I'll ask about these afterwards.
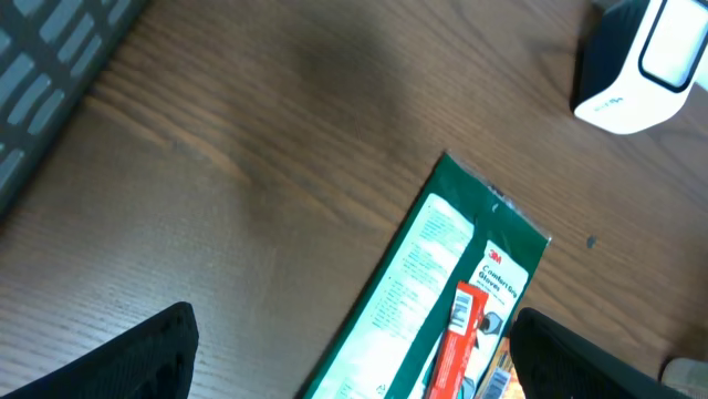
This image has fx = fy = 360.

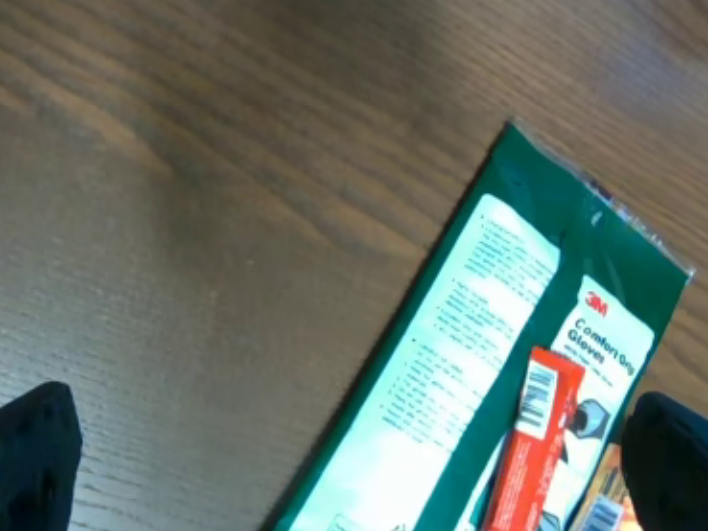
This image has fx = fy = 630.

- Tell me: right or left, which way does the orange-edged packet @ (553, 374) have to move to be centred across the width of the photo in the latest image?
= left
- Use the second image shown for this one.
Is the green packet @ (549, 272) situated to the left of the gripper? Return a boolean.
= False
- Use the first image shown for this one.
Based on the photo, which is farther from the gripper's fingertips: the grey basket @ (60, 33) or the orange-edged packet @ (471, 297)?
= orange-edged packet
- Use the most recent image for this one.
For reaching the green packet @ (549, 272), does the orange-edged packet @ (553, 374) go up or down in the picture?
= up
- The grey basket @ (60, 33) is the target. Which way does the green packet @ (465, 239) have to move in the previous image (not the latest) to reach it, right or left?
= left
